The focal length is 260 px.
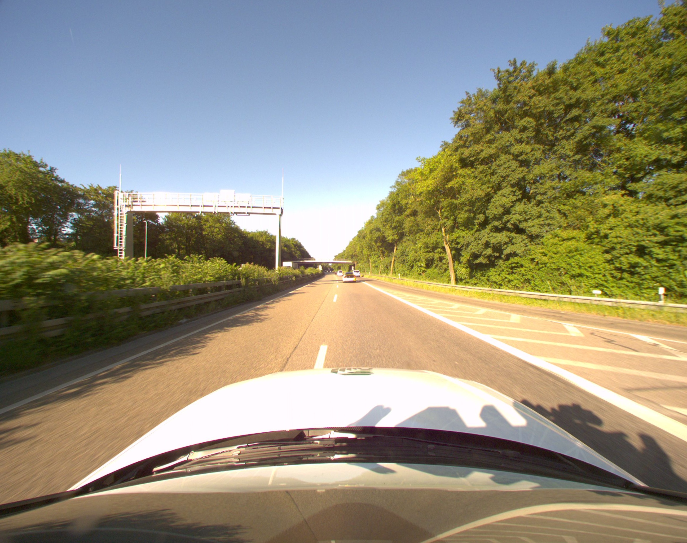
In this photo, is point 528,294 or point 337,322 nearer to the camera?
point 337,322

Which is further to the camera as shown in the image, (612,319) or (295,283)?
(295,283)

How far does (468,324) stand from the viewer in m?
7.09

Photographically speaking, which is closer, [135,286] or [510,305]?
[135,286]

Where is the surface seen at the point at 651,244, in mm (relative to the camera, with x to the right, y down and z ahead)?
(12136, -1002, 10288)

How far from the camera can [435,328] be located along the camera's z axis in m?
6.62

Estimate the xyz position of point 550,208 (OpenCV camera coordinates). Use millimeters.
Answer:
(12324, -3718, 15683)

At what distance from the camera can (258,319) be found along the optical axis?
8433 mm

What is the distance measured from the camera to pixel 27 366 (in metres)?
4.12

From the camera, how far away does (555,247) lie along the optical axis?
1470 centimetres

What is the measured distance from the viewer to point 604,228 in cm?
1292

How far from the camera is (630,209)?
12.6m

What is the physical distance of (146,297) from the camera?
23.0 feet

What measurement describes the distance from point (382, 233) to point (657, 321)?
131ft

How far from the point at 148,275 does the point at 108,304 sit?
244cm

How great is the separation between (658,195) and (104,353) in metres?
20.5

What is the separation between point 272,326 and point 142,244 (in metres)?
55.1

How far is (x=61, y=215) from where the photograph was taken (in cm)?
3899

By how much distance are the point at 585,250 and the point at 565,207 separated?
401 centimetres

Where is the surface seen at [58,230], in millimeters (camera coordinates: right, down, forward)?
(-47827, -6384, 42415)

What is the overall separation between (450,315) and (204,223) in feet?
213

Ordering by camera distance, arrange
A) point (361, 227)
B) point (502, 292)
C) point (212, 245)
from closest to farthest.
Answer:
point (502, 292) < point (212, 245) < point (361, 227)

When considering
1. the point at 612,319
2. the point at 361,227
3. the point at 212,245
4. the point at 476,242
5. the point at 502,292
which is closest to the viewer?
the point at 612,319
